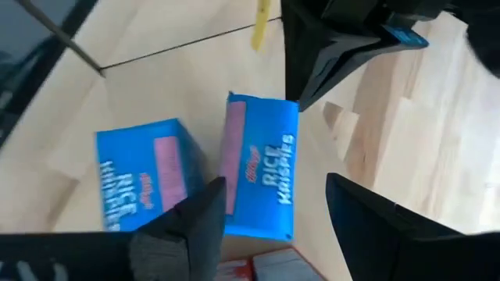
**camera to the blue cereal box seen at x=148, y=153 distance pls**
4.6 in

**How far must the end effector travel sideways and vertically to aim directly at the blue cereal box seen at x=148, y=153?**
left: 2.4 in and up: 0.3 in

